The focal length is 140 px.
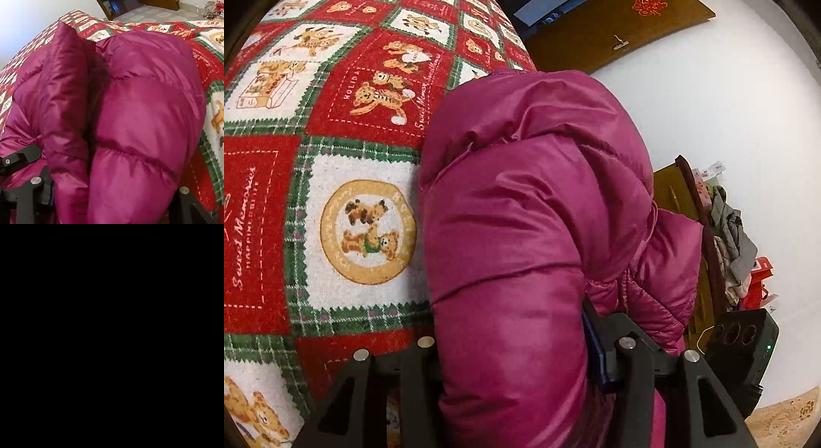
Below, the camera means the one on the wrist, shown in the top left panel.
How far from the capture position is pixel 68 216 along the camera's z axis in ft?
0.217

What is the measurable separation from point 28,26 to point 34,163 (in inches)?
91.73

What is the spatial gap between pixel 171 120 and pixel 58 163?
0.072 metres

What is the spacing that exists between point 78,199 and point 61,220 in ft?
0.062

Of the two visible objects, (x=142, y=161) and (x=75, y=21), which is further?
(x=75, y=21)

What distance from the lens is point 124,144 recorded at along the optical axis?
76 mm

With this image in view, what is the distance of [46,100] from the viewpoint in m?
0.088

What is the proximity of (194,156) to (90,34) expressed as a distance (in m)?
0.406

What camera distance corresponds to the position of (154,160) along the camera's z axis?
69 millimetres

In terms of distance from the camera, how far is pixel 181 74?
0.297 feet

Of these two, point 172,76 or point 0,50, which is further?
point 0,50

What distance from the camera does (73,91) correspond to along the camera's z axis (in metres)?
0.094

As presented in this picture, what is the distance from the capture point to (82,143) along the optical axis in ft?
0.297

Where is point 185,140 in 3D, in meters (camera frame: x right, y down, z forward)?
(0.043, 0.016, 0.073)

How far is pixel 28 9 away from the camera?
141.8 cm

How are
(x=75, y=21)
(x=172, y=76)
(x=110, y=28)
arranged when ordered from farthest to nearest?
(x=75, y=21) → (x=110, y=28) → (x=172, y=76)

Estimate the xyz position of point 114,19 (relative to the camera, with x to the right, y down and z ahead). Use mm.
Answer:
(107, -1593, 2099)

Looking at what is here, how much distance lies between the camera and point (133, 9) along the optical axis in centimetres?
210.4

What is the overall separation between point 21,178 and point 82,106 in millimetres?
81

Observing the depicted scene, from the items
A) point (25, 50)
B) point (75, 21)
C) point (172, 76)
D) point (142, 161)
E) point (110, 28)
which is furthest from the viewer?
point (25, 50)

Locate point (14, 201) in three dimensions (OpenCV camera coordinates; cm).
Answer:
(-5.2, 5.0, 5.3)

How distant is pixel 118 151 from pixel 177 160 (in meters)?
0.034

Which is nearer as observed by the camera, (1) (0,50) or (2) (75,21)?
(2) (75,21)
